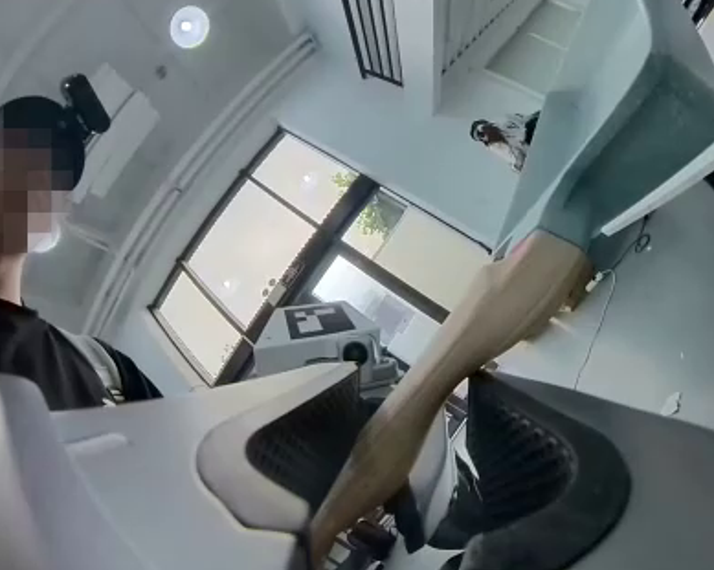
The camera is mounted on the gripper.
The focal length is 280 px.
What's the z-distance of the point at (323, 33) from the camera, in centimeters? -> Roughly 297.2 cm.
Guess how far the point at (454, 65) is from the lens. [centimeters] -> Roughly 288.4 cm from the viewpoint.
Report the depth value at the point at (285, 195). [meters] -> The camera is 3.622 m from the point at (285, 195).
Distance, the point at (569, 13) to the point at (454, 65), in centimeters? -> 299.8 cm
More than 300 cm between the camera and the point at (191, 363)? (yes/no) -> yes
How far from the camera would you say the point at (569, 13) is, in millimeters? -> Roughly 2505 mm.
